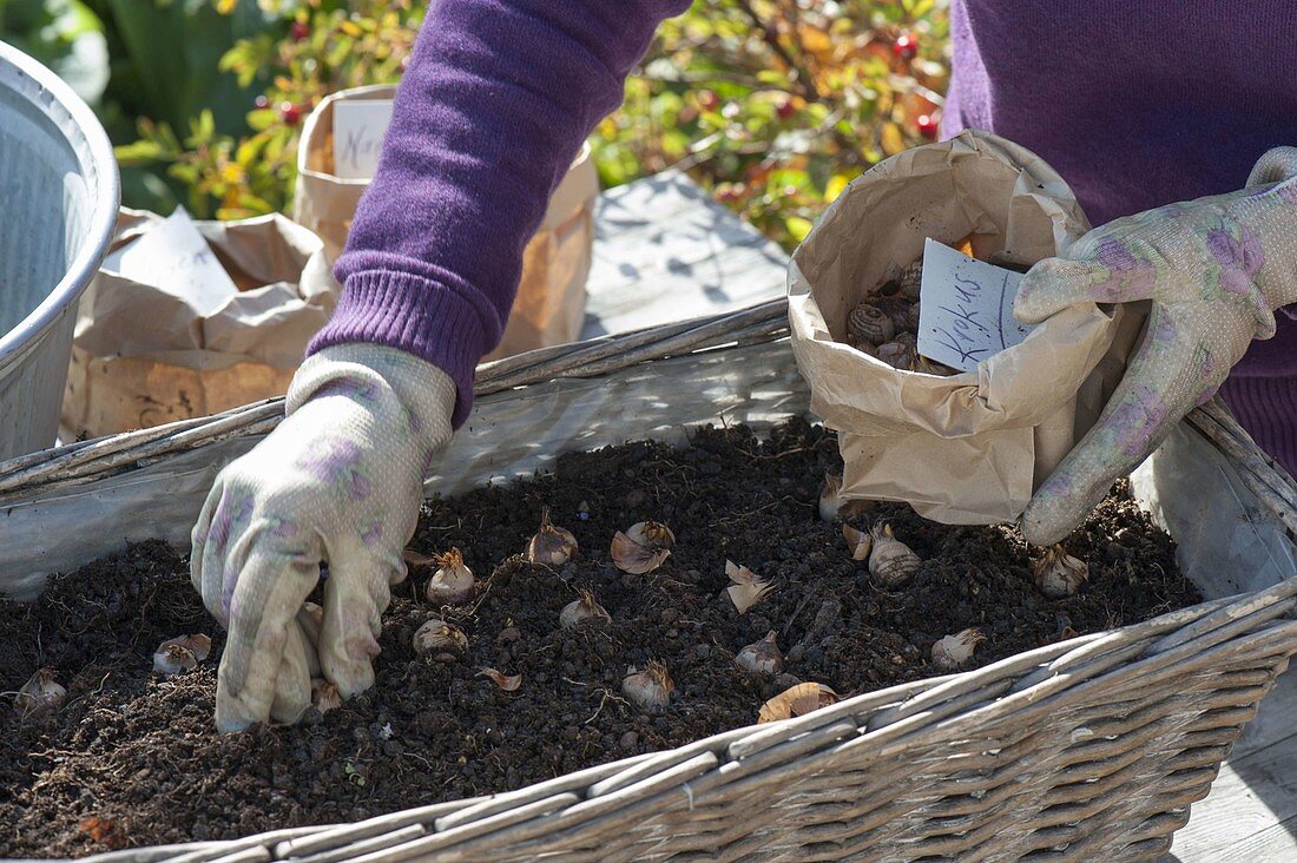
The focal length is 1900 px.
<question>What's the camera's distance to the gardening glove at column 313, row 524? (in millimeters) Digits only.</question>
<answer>773</answer>
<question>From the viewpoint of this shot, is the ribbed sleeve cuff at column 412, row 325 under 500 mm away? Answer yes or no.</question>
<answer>no</answer>
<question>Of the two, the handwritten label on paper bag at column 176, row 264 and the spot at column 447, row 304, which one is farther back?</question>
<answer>handwritten label on paper bag at column 176, row 264</answer>
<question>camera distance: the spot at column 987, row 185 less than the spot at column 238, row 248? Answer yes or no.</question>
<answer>yes</answer>
